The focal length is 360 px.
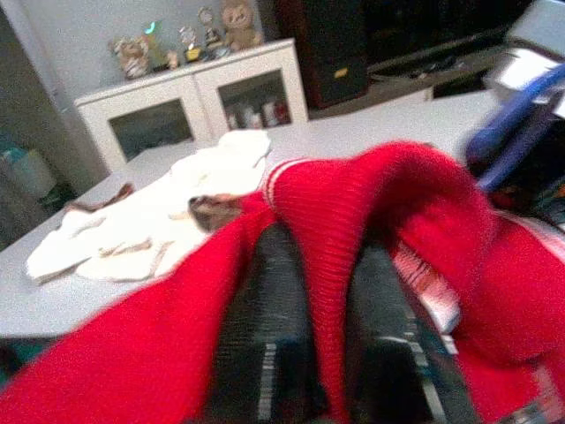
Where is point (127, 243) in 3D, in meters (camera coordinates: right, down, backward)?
(-0.214, 0.042, -0.486)

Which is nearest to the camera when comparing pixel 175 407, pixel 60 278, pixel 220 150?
pixel 175 407

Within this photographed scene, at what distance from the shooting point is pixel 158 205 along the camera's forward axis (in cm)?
60.7

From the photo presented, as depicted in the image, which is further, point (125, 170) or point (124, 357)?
point (125, 170)

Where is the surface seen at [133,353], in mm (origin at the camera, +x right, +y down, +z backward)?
(-30, 28, -71)

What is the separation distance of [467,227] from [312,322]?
0.04m

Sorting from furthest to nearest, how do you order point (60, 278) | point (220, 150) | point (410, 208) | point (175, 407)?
point (220, 150) > point (60, 278) > point (410, 208) > point (175, 407)

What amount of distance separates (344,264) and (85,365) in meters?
0.06

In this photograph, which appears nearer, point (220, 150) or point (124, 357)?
point (124, 357)

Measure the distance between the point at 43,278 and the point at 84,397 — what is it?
52.9 cm

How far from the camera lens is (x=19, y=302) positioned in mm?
476

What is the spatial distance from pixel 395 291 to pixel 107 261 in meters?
0.50

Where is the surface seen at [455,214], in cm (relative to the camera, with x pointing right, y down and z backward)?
(3.8, 0.0, -7.9)

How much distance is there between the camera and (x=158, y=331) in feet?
0.24

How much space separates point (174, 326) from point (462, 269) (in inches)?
2.44

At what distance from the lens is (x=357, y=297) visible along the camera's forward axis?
0.06 meters

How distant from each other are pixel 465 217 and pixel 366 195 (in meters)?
0.03

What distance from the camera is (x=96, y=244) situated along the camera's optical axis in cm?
53.5

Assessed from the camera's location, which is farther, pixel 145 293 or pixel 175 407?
pixel 145 293

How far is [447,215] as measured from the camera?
8.0 cm

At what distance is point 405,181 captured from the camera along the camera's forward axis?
74 mm

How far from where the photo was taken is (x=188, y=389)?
0.06 meters

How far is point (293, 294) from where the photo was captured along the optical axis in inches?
2.42
